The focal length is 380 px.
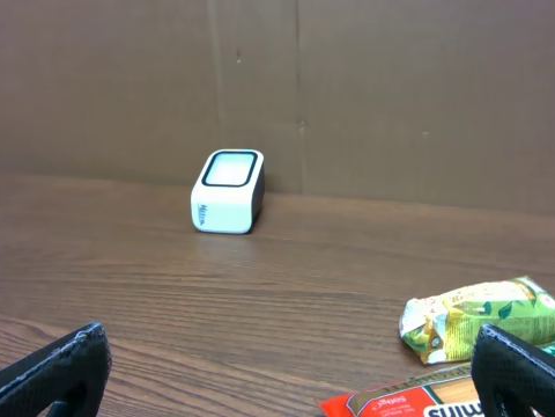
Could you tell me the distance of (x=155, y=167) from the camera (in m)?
0.74

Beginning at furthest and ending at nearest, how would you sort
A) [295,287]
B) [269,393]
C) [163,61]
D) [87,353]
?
[163,61]
[295,287]
[269,393]
[87,353]

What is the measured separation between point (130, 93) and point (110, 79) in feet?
0.15

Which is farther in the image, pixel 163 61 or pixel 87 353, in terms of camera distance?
pixel 163 61

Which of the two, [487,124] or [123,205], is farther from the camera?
[123,205]

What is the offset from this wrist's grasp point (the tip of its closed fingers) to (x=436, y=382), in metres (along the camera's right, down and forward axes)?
(0.106, 0.084, 0.156)

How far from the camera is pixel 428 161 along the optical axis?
56.8 cm

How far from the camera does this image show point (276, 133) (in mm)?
629

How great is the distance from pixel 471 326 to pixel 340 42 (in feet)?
1.37

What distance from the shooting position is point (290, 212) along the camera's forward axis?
593mm

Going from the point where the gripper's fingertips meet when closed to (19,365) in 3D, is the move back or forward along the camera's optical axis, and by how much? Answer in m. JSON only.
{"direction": "back", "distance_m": 0.023}

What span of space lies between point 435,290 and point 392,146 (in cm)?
25.5

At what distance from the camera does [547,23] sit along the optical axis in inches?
17.84

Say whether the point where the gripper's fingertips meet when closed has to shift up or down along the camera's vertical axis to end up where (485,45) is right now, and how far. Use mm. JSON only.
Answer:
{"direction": "up", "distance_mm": 250}

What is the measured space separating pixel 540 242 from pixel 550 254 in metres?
0.03

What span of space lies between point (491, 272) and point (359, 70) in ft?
1.08

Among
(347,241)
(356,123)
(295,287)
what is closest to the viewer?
(295,287)

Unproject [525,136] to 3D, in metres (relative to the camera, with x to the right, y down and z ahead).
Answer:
(0.347, -0.101, 0.510)

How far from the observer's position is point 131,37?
0.64 metres

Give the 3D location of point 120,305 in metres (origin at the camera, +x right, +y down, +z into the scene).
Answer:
(-0.168, 0.104, 0.408)

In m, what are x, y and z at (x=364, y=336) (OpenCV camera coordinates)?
(0.081, 0.119, 0.347)

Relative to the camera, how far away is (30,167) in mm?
850

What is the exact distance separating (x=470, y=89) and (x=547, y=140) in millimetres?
128

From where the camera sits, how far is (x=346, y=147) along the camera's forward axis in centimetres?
60.1

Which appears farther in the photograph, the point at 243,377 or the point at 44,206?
the point at 44,206

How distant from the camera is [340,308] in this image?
1.259 feet

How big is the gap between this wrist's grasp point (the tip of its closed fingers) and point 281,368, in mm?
246
